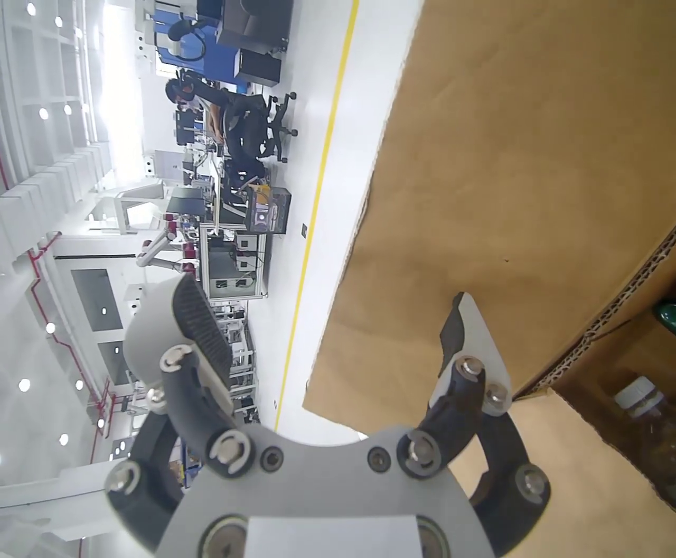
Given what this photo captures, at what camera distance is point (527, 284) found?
0.111 m

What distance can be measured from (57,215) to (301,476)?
6496mm

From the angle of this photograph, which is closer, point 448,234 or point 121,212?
point 448,234

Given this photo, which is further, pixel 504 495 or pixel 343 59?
pixel 343 59

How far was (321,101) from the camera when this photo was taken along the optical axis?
1.907 metres

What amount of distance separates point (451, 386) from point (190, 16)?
364.9 centimetres

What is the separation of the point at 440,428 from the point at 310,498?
0.037 metres

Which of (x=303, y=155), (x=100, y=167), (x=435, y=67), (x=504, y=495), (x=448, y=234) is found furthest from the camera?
(x=100, y=167)

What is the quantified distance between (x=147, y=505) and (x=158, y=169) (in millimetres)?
6405

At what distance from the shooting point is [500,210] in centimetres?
10.3

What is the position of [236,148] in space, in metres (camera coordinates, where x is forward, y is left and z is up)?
(2.585, 0.969, 1.387)

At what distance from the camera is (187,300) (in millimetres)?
96

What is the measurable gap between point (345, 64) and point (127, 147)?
544.2 centimetres

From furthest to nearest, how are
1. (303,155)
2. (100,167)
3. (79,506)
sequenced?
1. (100,167)
2. (79,506)
3. (303,155)

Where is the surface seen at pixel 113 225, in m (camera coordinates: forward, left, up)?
(5.378, 4.805, 1.241)

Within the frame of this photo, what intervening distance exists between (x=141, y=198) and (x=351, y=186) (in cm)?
538.4

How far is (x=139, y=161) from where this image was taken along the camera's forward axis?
4.988 meters

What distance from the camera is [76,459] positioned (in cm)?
457.2

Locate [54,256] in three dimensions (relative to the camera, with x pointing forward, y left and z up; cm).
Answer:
(469.8, 554.4, 51.8)

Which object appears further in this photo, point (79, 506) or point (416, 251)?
point (79, 506)

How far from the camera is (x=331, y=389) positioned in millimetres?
170

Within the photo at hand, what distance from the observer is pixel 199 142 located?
4121mm

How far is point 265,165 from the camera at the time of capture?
3.224 metres
